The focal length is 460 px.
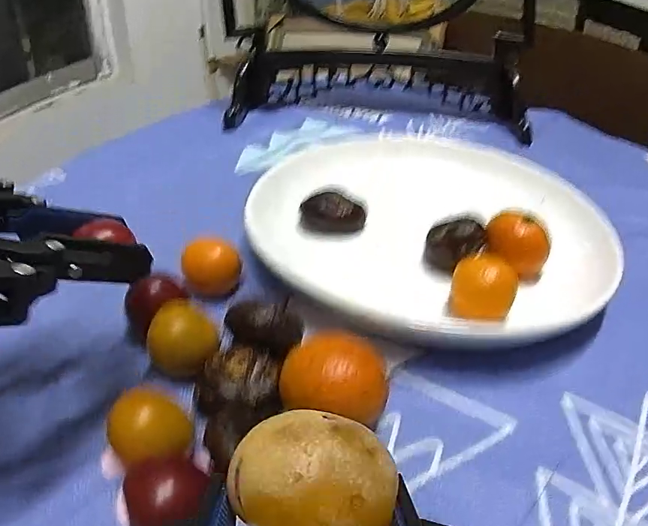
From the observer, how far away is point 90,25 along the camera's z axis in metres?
1.21

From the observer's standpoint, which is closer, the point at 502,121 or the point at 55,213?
the point at 55,213

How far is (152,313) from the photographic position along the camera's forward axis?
23.2cm

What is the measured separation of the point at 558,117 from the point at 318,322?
1.994ft

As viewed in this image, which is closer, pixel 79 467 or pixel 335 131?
pixel 79 467

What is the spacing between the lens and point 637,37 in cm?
91.7

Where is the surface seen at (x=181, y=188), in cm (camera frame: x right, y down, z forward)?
(-13.2, -7.4, 42.0)

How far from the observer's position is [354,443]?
0.10 m

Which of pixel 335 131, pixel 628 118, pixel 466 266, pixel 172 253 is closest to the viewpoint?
pixel 466 266

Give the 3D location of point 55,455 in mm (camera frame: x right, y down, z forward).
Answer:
(-129, 85, 179)

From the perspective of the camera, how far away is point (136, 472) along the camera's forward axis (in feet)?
0.47

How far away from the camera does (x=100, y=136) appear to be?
1.31 metres

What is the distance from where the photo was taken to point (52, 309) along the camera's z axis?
0.28 metres

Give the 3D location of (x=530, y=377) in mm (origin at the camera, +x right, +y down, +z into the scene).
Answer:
(107, 55, 217)

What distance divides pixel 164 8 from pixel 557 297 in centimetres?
149.7

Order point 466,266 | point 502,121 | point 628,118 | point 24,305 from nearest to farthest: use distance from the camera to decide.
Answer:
1. point 24,305
2. point 466,266
3. point 502,121
4. point 628,118

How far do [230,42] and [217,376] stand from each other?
5.241 ft

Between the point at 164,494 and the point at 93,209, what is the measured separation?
339mm

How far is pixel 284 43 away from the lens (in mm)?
1532

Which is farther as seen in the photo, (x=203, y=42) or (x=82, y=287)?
(x=203, y=42)

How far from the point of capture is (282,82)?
61.2cm

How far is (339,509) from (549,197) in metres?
0.34

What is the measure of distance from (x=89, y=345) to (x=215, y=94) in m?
1.51
